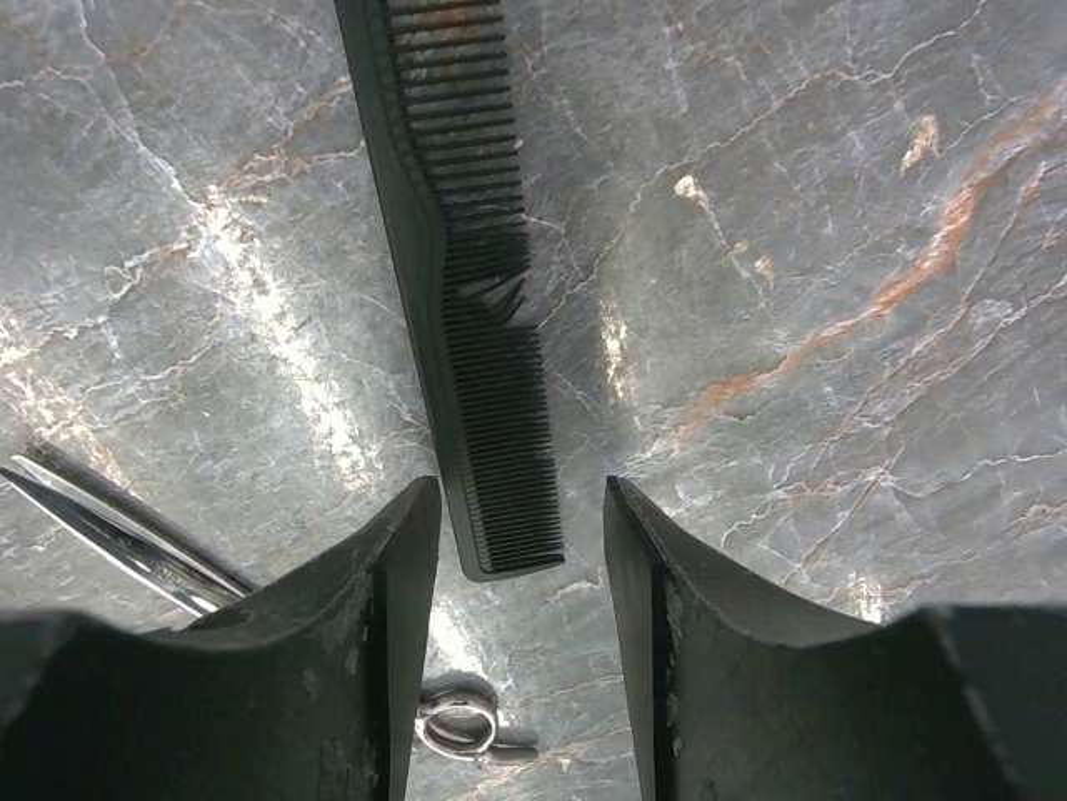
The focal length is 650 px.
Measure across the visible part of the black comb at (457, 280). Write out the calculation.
Physical size ≈ 2.7 cm
Endpoints: (403, 293), (528, 265)
Apparent size = sqrt((528 - 403)^2 + (293 - 265)^2) = 128 px
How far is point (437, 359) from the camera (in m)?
0.144
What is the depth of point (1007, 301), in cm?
15.1
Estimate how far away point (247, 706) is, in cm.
5.1
